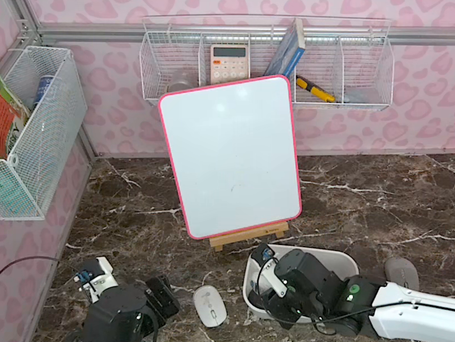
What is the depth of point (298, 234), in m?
1.056
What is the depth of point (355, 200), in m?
1.127
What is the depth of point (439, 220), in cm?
108.2
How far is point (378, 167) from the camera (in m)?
1.202
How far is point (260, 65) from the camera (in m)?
1.021
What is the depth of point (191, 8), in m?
0.946
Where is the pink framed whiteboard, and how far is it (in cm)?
(228, 178), 95.6 cm
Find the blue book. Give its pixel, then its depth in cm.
(288, 53), 89.2 cm
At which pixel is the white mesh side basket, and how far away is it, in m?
(24, 186), 0.747 m
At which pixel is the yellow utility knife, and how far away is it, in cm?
(317, 91), 99.5 cm
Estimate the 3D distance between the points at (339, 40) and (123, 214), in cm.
69.9
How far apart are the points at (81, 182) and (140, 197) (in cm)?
22.7
